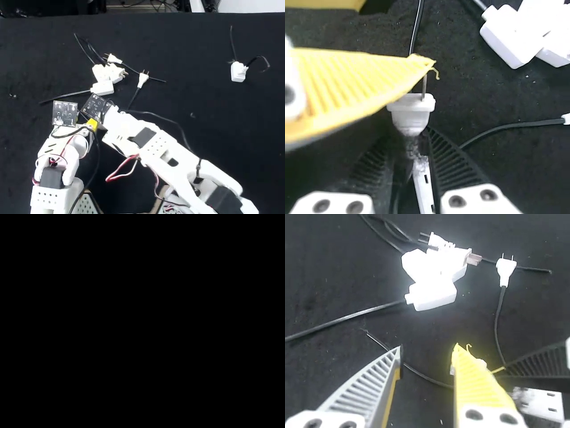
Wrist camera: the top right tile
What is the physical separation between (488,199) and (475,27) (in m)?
0.16

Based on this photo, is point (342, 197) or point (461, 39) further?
point (461, 39)

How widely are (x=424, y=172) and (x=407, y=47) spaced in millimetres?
104

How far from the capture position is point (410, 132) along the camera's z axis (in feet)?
0.40

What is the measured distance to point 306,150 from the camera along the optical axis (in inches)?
6.30

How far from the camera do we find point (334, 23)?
171mm

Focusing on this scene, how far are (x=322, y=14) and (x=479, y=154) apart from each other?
17.8 centimetres

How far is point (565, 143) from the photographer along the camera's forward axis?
0.614 feet

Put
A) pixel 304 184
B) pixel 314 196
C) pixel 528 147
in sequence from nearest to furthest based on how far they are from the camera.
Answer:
pixel 314 196 < pixel 304 184 < pixel 528 147

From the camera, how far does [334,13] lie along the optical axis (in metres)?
0.17

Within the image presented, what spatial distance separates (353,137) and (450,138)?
0.08 meters

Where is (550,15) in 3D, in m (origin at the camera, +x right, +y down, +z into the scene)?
(0.110, -0.078, 0.177)

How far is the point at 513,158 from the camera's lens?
17.9 centimetres

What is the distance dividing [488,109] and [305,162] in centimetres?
15.7

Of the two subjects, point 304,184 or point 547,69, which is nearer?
point 304,184

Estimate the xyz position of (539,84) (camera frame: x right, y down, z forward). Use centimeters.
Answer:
(10.6, -1.8, 18.9)

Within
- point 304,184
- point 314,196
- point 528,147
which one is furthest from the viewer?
point 528,147

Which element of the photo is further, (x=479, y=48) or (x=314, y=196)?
(x=479, y=48)

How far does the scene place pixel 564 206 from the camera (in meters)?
0.18

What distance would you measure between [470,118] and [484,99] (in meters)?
0.02

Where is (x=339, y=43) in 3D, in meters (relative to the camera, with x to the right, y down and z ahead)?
(-0.072, -0.050, 0.170)

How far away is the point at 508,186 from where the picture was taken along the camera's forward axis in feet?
0.58

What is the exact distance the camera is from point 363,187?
8.3 cm
